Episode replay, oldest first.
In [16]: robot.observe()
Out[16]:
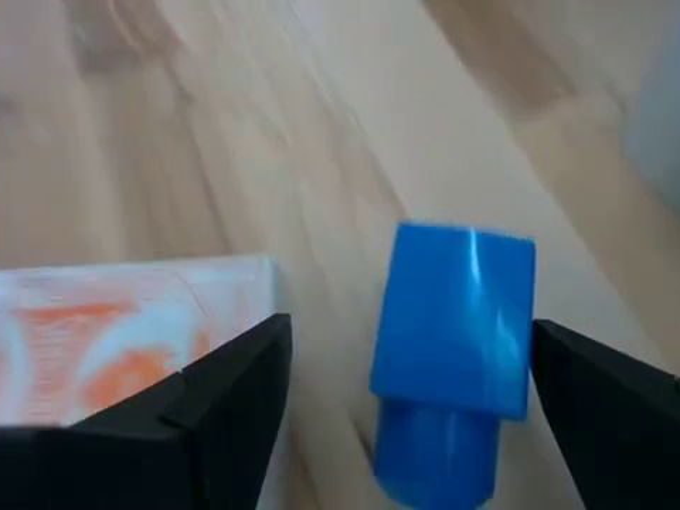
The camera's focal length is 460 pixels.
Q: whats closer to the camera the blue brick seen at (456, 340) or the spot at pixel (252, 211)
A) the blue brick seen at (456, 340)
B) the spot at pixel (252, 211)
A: A
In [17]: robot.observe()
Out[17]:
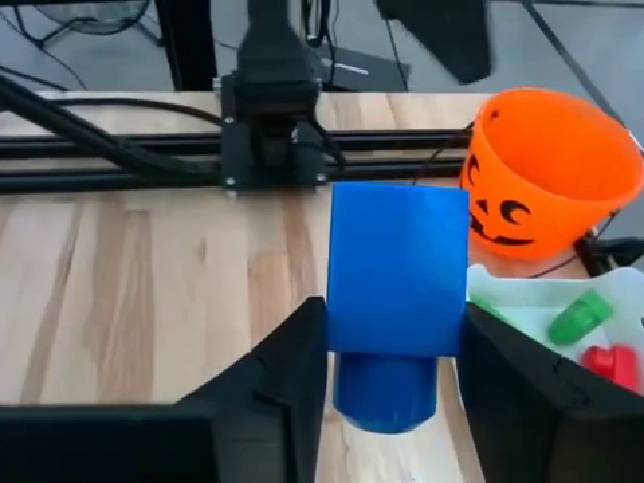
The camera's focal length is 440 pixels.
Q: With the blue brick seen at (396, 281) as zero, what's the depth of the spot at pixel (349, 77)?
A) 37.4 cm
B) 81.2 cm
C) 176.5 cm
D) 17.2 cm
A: C
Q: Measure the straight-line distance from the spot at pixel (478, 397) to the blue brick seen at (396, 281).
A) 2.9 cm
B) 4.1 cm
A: A
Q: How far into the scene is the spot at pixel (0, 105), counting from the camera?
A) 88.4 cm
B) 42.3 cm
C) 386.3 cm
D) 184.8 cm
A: B
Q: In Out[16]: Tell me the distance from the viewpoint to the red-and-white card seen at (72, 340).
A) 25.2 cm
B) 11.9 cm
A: B
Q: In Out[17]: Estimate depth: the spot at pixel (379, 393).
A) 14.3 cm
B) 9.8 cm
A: B
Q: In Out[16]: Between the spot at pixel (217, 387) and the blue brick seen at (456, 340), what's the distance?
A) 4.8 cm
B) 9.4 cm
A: A
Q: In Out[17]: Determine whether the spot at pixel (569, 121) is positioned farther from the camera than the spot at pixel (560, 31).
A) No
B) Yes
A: A
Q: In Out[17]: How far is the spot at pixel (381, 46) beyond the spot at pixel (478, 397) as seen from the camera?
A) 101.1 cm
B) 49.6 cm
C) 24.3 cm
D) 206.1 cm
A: D
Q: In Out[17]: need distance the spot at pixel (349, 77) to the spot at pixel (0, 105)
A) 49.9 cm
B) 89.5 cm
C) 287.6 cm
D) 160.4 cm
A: D
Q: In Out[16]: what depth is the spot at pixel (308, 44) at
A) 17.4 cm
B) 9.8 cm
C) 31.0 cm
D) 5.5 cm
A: A
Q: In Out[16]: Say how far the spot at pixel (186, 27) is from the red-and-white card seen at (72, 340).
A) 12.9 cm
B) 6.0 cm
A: A
